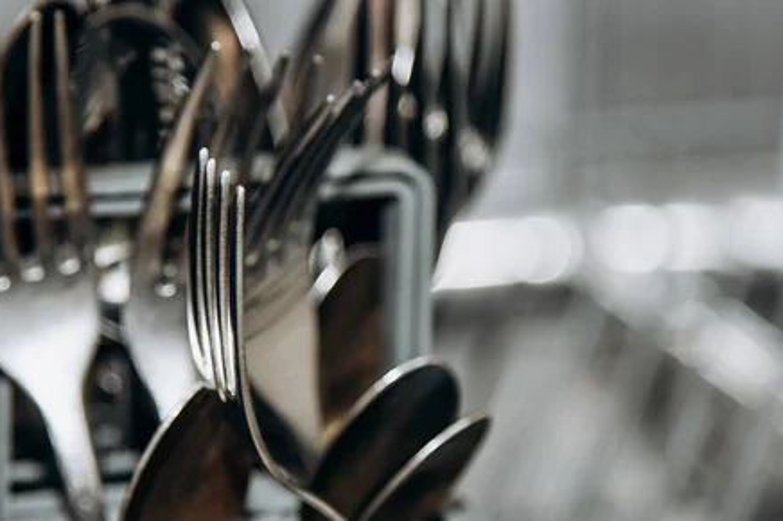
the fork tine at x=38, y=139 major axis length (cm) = 4.2
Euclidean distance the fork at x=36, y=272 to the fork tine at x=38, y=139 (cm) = 2.5
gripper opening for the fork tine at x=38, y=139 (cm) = 0.3
